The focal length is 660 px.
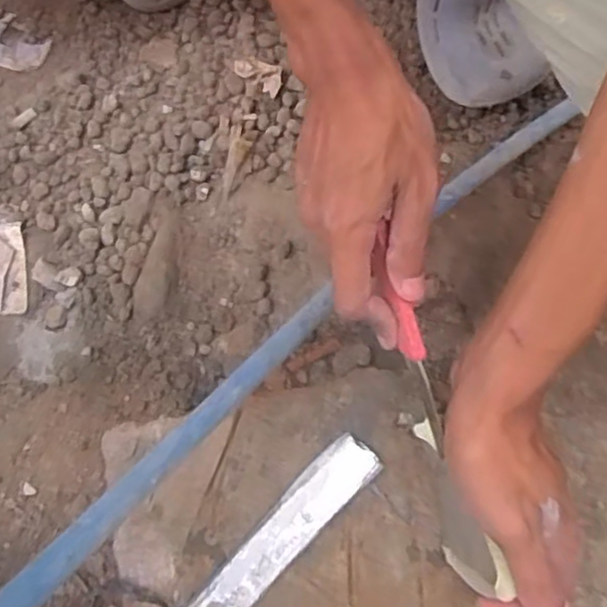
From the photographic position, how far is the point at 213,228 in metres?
0.609

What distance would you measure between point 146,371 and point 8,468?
141mm

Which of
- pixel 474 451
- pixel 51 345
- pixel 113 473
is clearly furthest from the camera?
pixel 51 345

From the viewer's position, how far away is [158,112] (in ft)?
2.001

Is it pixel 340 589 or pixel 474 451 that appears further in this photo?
pixel 340 589

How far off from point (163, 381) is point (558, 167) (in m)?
0.407

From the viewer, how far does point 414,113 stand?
36.2 cm

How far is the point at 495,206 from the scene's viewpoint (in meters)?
0.615

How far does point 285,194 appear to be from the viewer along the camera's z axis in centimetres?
60.5

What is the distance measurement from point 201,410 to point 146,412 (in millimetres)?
168

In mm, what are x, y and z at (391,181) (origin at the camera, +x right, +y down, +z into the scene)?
(46, -67, 361)

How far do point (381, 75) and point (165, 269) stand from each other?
30.1cm

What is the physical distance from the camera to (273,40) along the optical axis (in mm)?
627

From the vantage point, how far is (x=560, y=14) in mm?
390

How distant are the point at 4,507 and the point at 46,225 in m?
0.245

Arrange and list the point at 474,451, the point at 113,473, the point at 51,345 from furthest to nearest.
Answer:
the point at 51,345 > the point at 113,473 > the point at 474,451

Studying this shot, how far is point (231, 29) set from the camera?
2.050ft

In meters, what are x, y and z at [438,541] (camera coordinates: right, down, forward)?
(0.087, 0.156, 0.504)

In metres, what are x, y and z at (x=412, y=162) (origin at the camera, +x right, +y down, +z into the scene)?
(0.058, -0.078, 0.362)

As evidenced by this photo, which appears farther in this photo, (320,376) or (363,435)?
(320,376)

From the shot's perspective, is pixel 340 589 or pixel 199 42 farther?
pixel 199 42

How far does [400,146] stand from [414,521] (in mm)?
275

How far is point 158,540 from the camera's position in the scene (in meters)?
0.495
